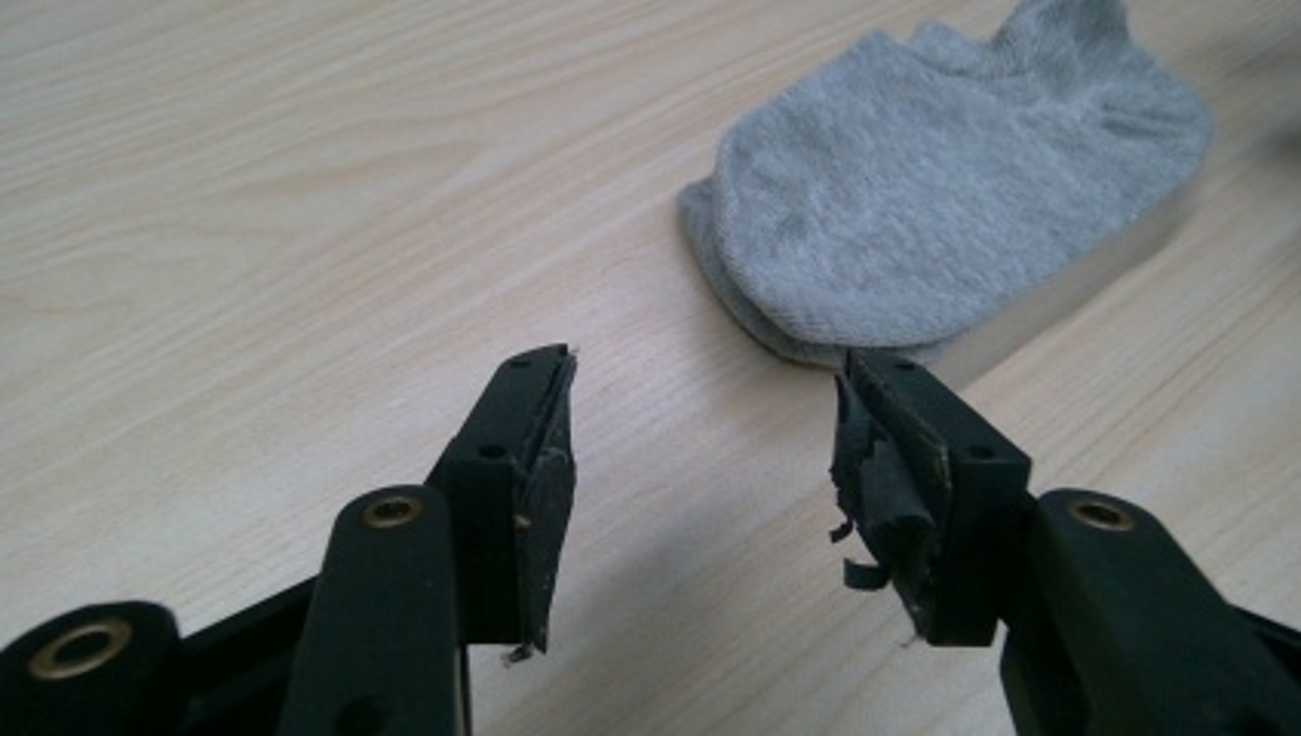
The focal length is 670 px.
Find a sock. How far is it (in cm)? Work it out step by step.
Pixel: (958, 157)
Opposite edges: (856, 43), (1023, 293)
Apparent size = √((1023 − 856)² + (293 − 43)²) = 301 px
True size ≈ 7.7 cm
Distance from the camera = focal length × true size / apparent size = 670 × 7.7 / 301 = 17.1 cm
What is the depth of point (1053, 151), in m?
0.17
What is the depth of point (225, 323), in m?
0.16
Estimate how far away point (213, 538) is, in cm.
13.1
